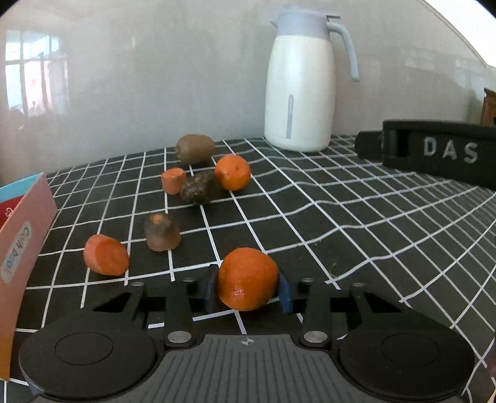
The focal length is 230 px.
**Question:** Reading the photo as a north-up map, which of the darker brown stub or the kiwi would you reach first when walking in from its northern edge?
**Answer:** The kiwi.

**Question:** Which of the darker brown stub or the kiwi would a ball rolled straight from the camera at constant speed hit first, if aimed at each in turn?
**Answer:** The darker brown stub.

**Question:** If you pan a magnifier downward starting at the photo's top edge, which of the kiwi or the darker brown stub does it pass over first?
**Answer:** The kiwi.

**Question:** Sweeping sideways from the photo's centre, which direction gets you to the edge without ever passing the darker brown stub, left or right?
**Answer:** Right.

